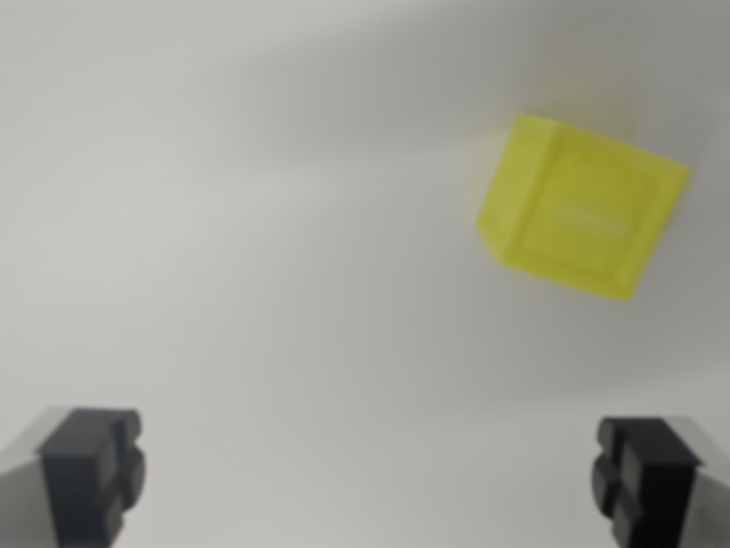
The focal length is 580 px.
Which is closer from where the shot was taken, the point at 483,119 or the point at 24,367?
the point at 483,119

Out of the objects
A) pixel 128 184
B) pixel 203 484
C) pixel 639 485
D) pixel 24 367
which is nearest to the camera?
pixel 639 485

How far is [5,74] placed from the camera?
0.245 metres

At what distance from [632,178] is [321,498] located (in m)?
0.221

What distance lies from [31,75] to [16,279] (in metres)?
0.093

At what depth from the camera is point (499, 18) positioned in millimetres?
238

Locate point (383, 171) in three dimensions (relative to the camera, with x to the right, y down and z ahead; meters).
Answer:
(0.004, -0.046, 0.257)

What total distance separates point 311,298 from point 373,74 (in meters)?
0.105

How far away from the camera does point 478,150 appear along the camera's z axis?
25.4cm

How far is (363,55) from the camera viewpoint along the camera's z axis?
0.242m

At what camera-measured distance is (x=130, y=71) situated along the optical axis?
0.803 ft

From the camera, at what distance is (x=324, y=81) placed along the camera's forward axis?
0.246 metres

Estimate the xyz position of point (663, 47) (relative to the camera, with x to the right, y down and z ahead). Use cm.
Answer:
(12.0, -9.5, 24.1)

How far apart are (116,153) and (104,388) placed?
0.386ft

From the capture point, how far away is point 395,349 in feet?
0.933

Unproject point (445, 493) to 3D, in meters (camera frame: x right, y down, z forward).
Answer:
(0.038, 0.116, 0.310)

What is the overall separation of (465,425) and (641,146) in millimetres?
156

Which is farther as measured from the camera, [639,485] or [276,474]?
[276,474]

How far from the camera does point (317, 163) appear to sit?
25.6 centimetres

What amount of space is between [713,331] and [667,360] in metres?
0.025

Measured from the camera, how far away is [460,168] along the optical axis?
257 millimetres

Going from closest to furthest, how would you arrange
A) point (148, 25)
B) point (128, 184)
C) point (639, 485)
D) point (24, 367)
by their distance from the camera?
point (639, 485) < point (148, 25) < point (128, 184) < point (24, 367)

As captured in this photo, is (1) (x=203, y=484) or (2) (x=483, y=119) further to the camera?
(1) (x=203, y=484)
